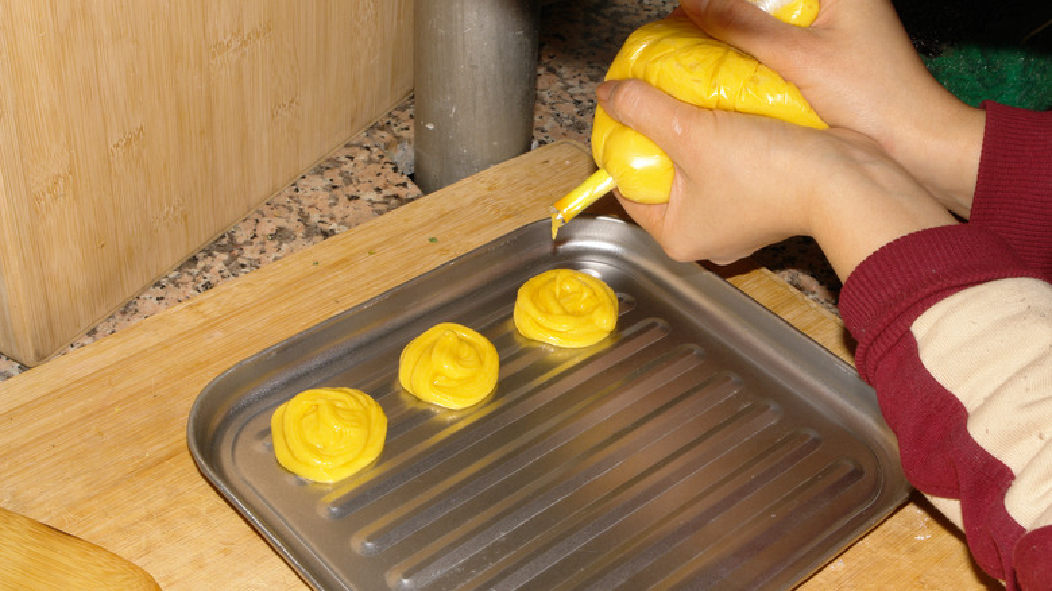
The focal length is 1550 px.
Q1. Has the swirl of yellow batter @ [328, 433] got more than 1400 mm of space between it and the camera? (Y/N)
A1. N

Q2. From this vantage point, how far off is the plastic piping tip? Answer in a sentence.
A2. In this image, the depth of the plastic piping tip is roughly 733 mm.

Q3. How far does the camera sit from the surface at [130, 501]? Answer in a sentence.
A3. From where the picture was taken, the surface at [130, 501] is about 699 mm away.

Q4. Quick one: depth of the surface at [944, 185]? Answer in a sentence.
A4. The camera is separated from the surface at [944, 185] by 747 mm.

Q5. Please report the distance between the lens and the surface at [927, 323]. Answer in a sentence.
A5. The camera sees the surface at [927, 323] at a depth of 626 mm.

